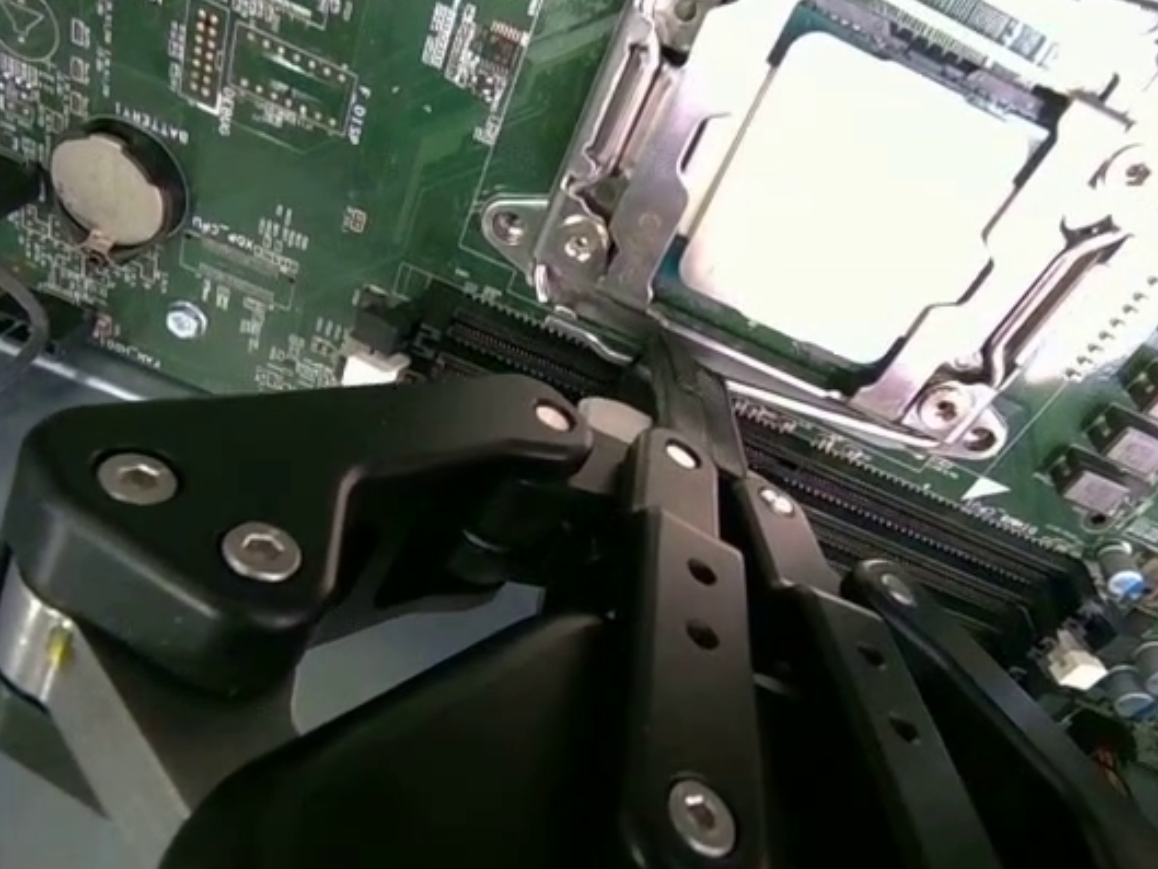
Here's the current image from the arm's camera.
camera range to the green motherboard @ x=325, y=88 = 14 cm
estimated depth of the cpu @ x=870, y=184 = 13 cm
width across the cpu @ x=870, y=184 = 4 cm
